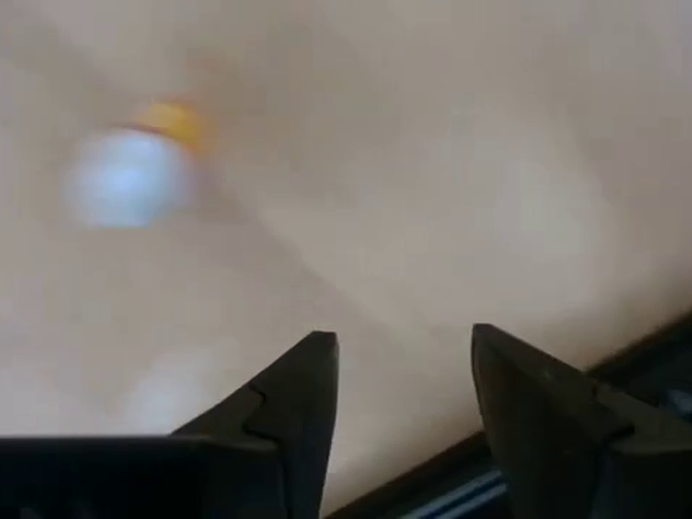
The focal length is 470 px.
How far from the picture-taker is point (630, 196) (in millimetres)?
159

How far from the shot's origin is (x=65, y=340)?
0.578 ft

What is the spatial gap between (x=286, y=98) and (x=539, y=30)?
0.073 metres

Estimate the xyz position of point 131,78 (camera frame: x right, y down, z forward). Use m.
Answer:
(-0.057, -0.048, 0.126)

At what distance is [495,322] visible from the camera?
0.189 meters

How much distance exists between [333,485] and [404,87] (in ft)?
0.639

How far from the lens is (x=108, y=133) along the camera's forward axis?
0.134m

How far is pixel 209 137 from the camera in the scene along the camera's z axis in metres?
0.136

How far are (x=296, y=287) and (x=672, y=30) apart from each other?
142 mm

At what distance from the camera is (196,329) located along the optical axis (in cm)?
17.9

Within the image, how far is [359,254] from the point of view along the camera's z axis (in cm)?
16.7

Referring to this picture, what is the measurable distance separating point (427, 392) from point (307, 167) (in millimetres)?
117

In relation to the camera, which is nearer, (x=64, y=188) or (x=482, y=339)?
(x=482, y=339)

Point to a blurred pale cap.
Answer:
(126, 176)

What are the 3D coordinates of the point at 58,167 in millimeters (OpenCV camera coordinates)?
(-86, -27, 141)

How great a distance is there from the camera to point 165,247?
0.158m

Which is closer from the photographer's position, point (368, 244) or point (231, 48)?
point (231, 48)

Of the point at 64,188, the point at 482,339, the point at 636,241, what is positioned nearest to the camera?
the point at 482,339
